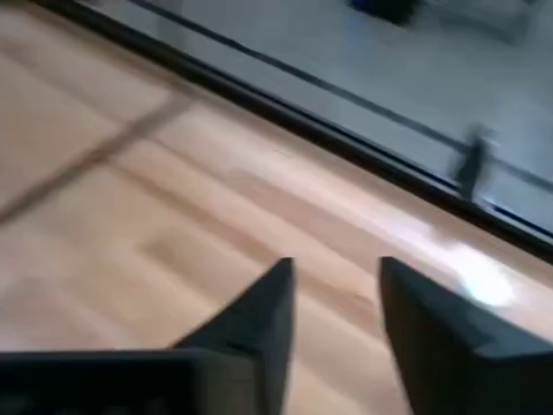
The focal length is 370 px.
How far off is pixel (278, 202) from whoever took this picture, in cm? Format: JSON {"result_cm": 32.3}
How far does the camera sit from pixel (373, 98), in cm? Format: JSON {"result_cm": 189.1}
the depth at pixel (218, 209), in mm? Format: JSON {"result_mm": 316}
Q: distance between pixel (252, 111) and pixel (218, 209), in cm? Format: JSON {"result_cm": 13.4}
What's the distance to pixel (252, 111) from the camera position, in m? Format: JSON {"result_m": 0.398}
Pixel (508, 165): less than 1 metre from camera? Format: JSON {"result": false}
